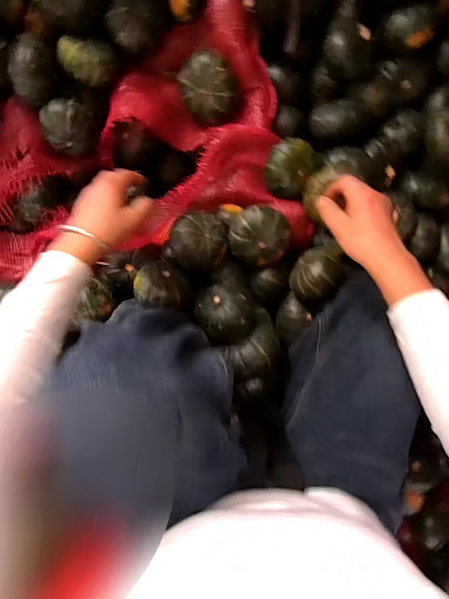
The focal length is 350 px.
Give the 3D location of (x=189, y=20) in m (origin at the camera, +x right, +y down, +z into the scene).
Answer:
(-0.057, -0.459, 0.572)

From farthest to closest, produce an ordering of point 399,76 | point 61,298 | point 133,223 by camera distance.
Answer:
point 399,76, point 133,223, point 61,298

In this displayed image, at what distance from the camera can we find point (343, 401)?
0.48 m

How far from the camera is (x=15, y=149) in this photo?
1.854 feet

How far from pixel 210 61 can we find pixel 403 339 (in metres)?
0.50

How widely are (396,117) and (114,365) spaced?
0.67 metres

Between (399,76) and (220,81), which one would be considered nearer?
(220,81)

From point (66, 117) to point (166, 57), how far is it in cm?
21.0

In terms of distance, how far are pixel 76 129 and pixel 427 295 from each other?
0.56 meters

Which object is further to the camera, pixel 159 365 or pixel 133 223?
pixel 133 223

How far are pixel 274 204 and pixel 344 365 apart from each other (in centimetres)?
28.8

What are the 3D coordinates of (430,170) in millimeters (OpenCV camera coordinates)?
(379, -238, 642)

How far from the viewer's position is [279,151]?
55.8cm

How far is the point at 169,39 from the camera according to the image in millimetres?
599

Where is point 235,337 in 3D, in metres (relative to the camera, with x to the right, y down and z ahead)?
(0.016, 0.058, 0.533)

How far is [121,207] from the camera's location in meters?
0.40

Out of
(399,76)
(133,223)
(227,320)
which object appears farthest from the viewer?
(399,76)

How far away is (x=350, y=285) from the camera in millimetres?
548

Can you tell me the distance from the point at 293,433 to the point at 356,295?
0.744 feet

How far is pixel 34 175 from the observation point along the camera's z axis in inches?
23.04

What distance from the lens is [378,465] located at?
0.46 metres

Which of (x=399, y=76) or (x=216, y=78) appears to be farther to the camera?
(x=399, y=76)

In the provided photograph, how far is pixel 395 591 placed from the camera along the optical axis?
0.644 ft
